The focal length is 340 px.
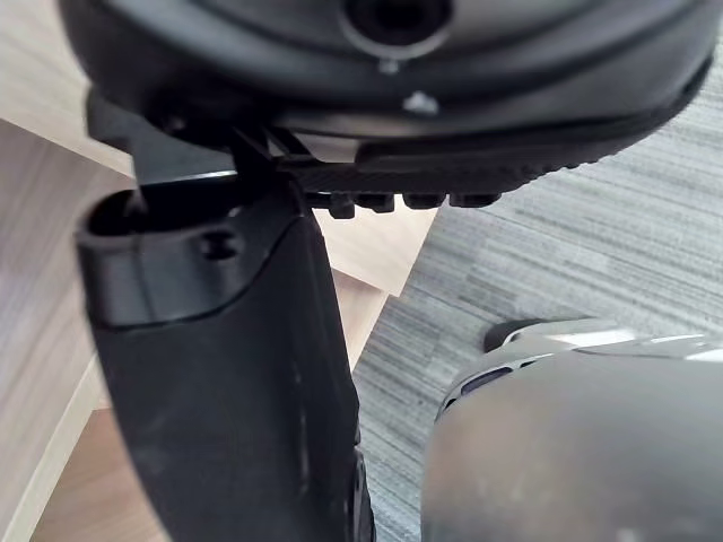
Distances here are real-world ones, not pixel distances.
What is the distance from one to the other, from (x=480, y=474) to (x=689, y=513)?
81 mm

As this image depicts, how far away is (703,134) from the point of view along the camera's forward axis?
514mm

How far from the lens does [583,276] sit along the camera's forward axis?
1.743 feet

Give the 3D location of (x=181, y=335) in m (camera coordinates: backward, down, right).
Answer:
(-0.040, 0.007, -0.022)

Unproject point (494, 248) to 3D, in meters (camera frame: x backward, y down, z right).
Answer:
(-0.584, -0.047, 0.215)

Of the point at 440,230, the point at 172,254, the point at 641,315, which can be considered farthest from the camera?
the point at 440,230

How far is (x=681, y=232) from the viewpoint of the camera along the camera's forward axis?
0.501m

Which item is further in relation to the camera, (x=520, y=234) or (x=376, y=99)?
(x=520, y=234)

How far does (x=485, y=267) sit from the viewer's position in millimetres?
583

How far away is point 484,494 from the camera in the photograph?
162mm

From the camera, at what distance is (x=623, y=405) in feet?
0.580

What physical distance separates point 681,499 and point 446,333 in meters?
0.457

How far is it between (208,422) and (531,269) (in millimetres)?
591

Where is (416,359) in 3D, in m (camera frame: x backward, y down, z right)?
(-0.595, 0.146, 0.083)

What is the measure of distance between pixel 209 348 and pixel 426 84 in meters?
0.042

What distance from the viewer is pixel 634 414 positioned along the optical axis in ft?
0.553

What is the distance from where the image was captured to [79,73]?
129mm

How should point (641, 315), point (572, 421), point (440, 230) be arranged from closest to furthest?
1. point (572, 421)
2. point (641, 315)
3. point (440, 230)

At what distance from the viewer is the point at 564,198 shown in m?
0.562

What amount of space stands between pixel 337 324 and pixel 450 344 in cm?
54.6

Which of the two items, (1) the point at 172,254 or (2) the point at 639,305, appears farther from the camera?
(2) the point at 639,305

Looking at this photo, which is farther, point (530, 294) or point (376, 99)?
point (530, 294)

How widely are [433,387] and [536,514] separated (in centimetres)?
44.7
